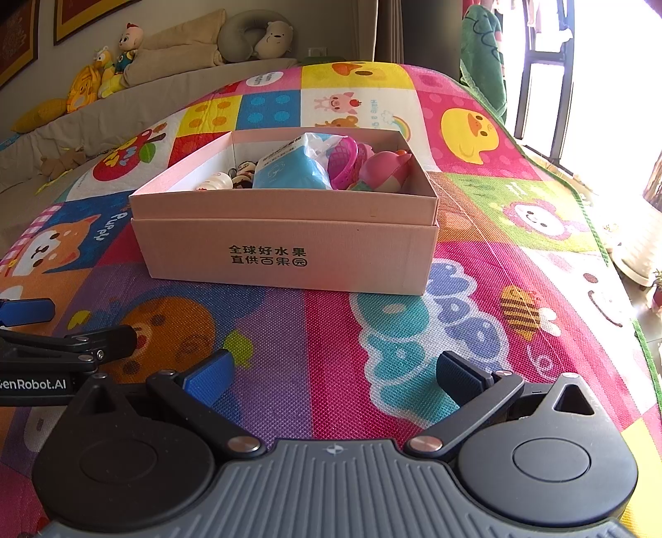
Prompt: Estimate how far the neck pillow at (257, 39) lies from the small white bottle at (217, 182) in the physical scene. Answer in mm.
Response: 1148

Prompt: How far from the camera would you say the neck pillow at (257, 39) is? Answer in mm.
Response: 939

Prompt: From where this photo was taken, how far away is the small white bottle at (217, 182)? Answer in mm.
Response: 247

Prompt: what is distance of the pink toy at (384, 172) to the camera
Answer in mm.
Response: 226

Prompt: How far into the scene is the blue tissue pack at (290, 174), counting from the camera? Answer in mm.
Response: 236

